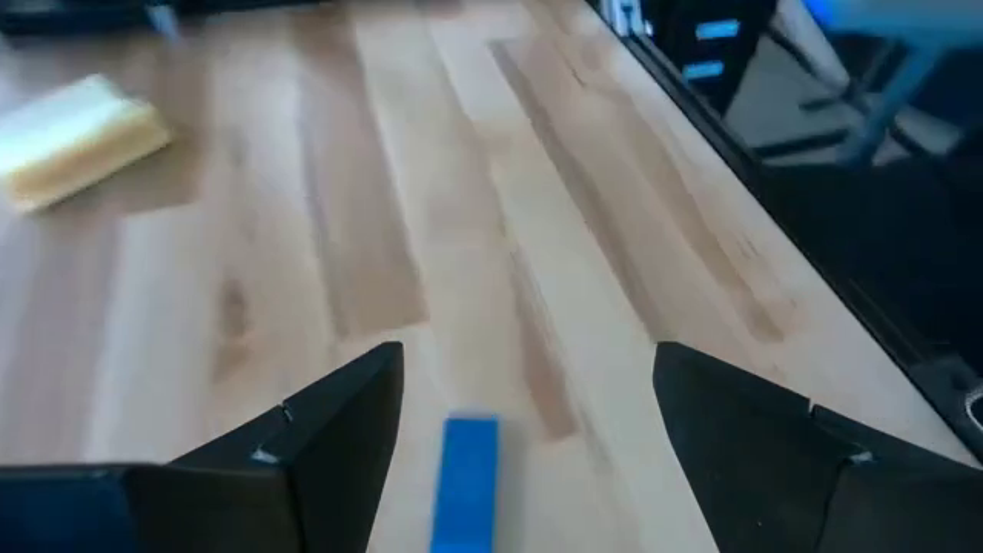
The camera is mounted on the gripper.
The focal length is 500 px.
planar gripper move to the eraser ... Left by 2.0 centimeters, then down by 6.8 centimeters.
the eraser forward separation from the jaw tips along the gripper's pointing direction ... 4.3 centimeters.
